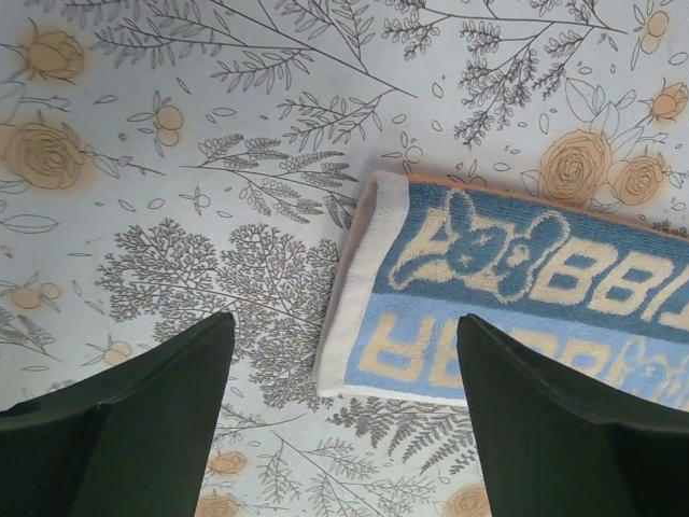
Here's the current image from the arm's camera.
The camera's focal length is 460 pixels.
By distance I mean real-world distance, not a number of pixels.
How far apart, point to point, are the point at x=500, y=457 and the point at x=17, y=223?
20.7 centimetres
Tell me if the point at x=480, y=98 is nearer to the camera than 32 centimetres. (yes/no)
Yes
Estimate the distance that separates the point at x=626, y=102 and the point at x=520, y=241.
8.4 centimetres
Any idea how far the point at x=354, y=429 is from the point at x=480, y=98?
19.5 centimetres
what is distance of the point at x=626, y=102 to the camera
22.1 centimetres
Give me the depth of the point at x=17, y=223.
19.8 centimetres
